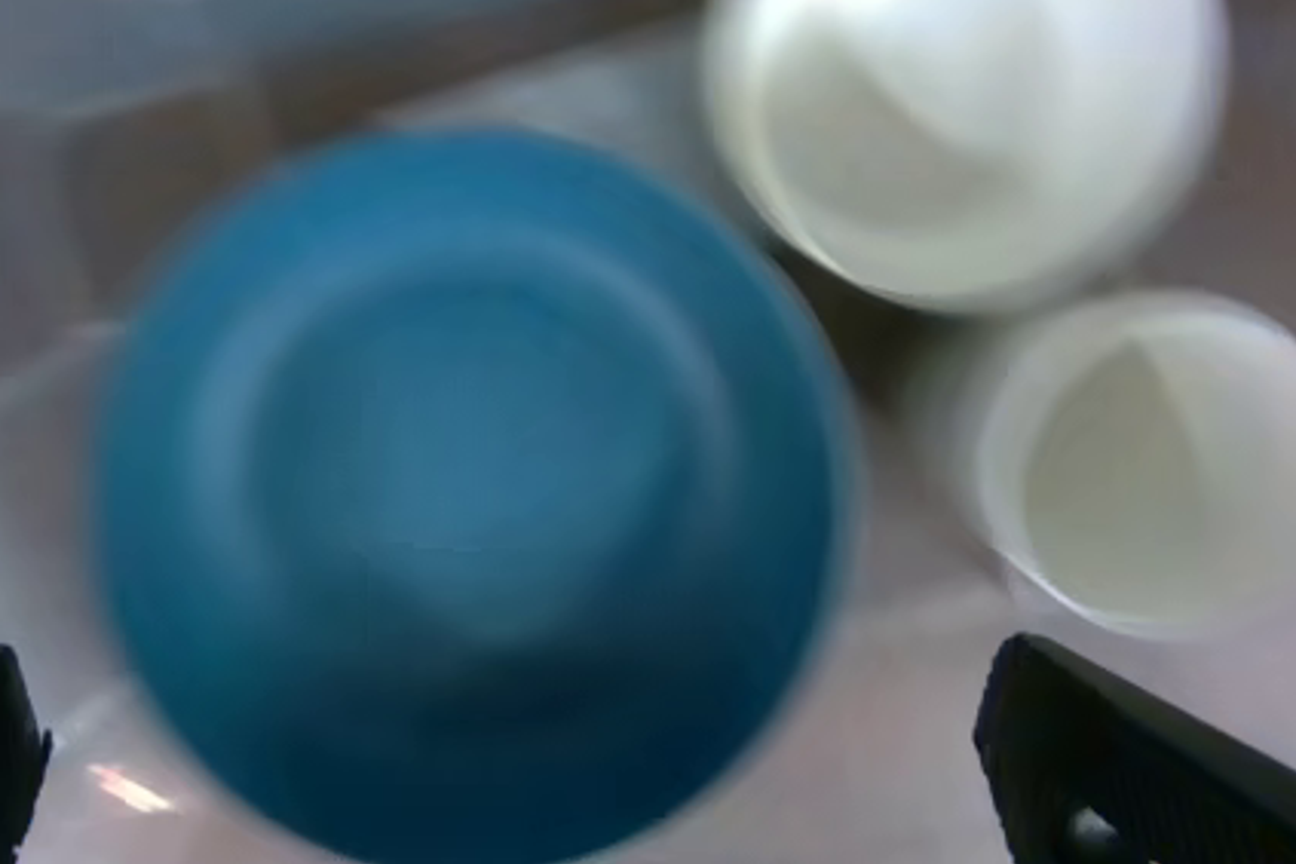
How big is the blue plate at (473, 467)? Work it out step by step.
Actual size: about 20.2 cm
Edge pixels: (136, 317), (790, 685)
Size in the image = sqrt((790 - 136)^2 + (685 - 317)^2) = 750 px
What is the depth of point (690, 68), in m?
0.311
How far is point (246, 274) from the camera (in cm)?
27.2
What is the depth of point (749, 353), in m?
0.275
